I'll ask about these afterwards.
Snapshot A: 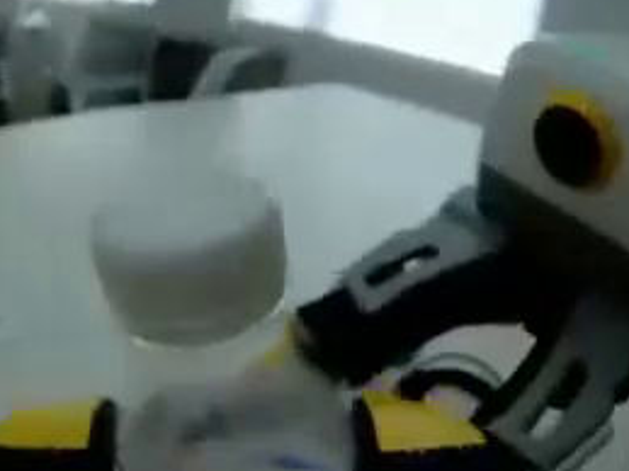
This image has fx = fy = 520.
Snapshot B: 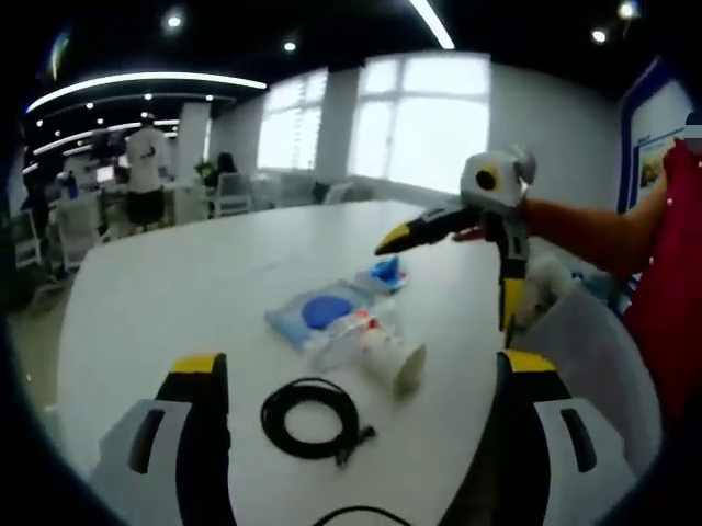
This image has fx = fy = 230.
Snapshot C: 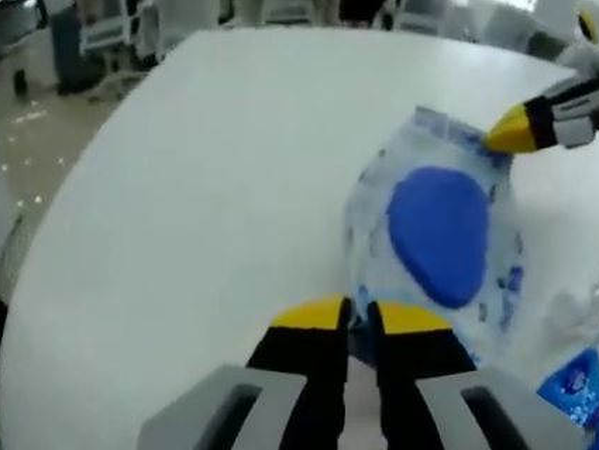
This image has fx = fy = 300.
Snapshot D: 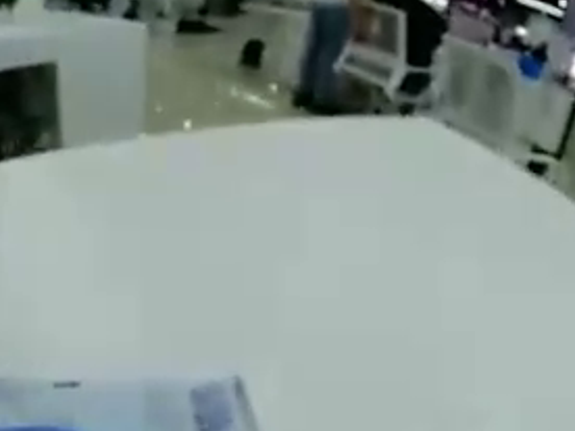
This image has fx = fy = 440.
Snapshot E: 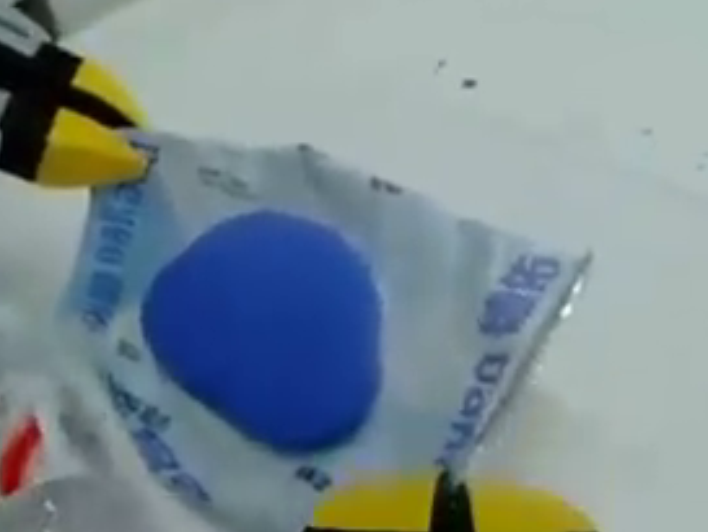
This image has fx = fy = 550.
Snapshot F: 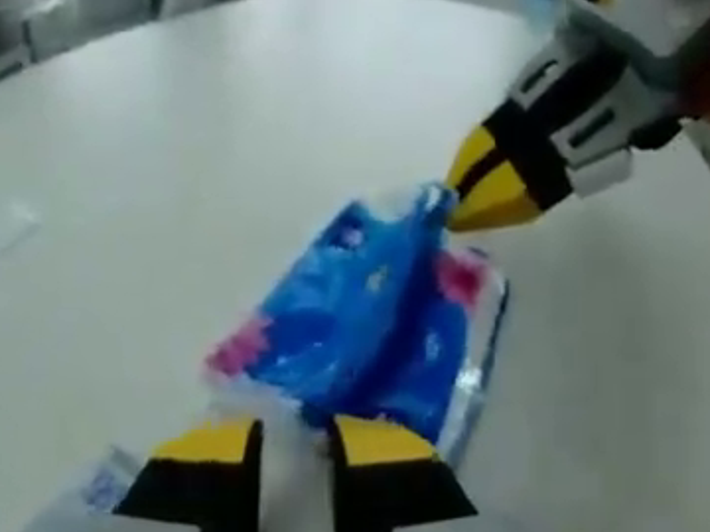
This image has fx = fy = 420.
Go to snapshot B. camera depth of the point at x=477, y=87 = 1.82 m
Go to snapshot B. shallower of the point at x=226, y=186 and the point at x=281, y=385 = the point at x=281, y=385
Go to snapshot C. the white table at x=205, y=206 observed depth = 0.26 m
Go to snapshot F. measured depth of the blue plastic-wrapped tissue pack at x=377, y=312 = 0.17 m
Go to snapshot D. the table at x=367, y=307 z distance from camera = 0.29 m
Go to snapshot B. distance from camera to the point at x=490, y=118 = 1.87 m
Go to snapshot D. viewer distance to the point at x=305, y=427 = 0.20 m
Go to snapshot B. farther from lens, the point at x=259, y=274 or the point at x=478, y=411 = the point at x=259, y=274
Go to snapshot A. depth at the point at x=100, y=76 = 2.37 m
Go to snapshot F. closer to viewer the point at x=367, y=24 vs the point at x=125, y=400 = the point at x=125, y=400
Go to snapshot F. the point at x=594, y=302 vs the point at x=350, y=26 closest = the point at x=594, y=302
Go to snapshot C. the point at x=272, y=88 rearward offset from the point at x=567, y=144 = 0.27 m
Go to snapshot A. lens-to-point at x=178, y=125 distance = 1.16 m
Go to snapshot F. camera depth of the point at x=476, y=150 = 0.20 m
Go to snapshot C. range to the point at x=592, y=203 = 0.24 m
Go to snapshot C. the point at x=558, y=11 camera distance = 1.45 m
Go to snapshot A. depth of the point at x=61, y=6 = 3.49 m
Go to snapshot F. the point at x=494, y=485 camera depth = 0.14 m
